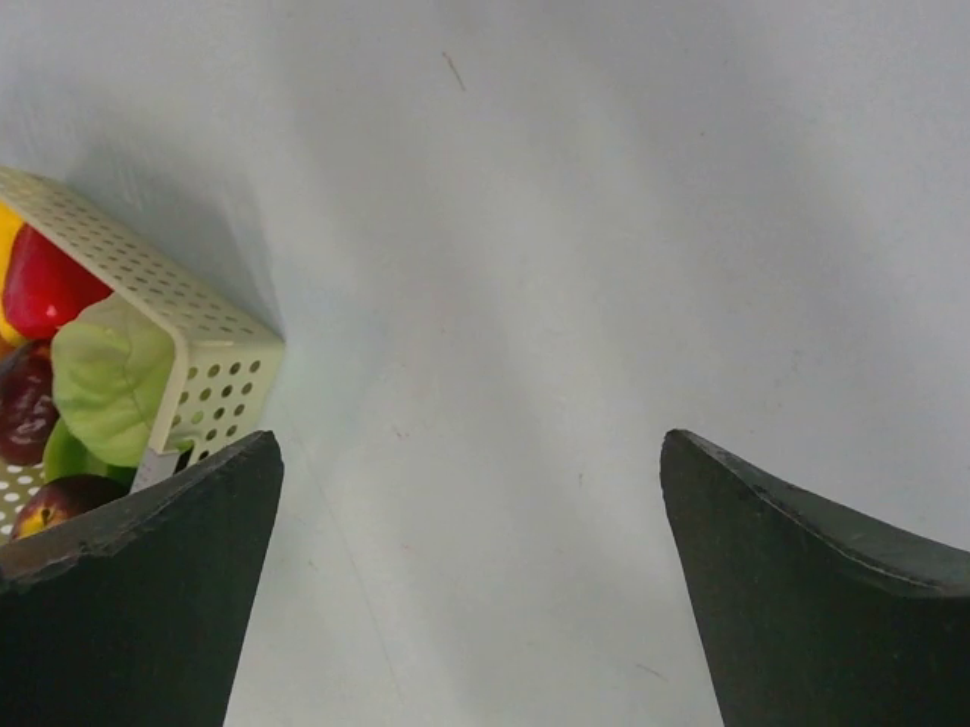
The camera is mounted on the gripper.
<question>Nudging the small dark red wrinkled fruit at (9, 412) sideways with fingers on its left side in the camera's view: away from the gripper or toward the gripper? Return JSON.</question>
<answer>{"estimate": "toward the gripper"}</answer>
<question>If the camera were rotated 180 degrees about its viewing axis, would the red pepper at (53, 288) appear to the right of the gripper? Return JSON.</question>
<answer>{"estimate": "yes"}</answer>
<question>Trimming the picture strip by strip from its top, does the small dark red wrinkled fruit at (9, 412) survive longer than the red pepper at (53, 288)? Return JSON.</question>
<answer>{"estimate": "yes"}</answer>
